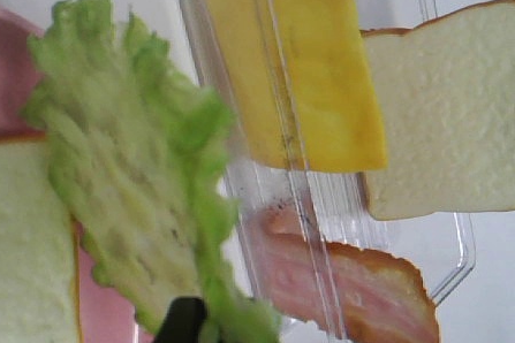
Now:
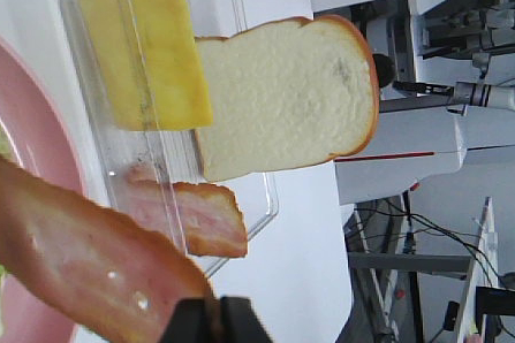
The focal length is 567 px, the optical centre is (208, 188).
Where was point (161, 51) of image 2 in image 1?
[312, 60]
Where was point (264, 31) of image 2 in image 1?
[465, 19]
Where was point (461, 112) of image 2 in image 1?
out of view
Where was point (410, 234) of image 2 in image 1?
out of view
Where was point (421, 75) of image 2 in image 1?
out of view
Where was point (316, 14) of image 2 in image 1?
out of view
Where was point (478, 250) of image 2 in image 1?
out of view
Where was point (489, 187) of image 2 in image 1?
out of view
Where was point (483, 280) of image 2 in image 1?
out of view
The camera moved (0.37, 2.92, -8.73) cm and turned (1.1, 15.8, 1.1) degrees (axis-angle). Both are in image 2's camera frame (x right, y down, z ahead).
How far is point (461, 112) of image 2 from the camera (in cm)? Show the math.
Match in image 1: out of view, so can't triangulate
Estimated depth: about 149.2 cm
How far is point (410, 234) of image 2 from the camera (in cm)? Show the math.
Match in image 1: out of view, so can't triangulate
Estimated depth: about 355.4 cm
